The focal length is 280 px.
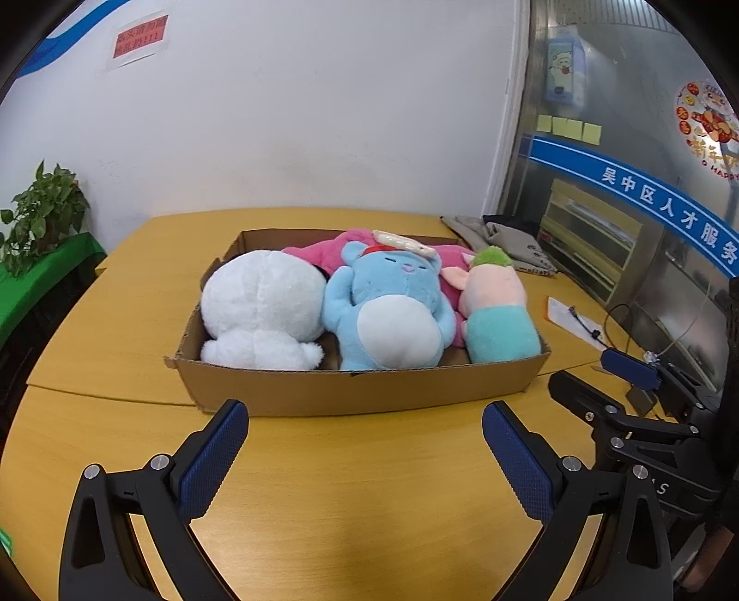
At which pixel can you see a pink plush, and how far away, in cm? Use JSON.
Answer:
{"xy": [323, 254], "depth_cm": 46.5}

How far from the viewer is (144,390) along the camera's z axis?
287mm

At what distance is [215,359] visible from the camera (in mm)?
284

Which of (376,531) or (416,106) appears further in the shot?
(416,106)

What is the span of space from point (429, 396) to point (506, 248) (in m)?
0.632

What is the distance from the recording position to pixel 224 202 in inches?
33.58

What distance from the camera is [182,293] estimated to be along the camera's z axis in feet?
1.516

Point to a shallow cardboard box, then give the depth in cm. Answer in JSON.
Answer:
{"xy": [350, 393], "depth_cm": 28.2}

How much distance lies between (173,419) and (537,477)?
1.163 ft

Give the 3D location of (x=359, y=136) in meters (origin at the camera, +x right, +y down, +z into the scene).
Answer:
(-0.025, -0.614, 0.817)

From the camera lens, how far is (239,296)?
281mm

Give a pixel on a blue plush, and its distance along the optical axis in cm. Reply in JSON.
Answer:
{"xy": [393, 315], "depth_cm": 30.9}

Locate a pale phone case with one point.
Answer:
(404, 243)

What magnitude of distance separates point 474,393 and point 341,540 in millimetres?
230

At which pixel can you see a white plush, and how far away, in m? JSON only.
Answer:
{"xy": [263, 310], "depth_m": 0.287}

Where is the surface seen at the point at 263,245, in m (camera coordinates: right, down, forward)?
(-0.199, -0.144, 0.516)

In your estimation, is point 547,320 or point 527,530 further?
point 547,320

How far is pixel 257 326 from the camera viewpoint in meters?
0.287

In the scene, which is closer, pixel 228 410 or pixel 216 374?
pixel 228 410

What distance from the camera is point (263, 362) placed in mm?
284

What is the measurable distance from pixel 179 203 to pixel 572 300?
4.335ft

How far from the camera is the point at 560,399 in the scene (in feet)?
0.446
